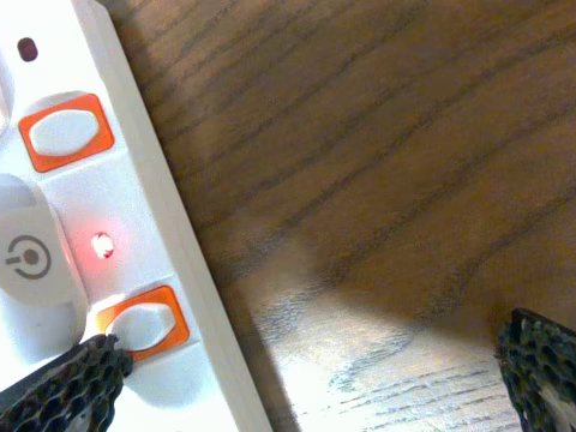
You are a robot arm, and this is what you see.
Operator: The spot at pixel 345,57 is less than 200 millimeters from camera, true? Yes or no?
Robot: Yes.
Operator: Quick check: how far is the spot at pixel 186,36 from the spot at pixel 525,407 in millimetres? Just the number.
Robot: 130
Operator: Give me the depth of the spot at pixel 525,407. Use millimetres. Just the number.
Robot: 86
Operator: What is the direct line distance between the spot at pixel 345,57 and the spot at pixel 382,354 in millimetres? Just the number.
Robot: 81
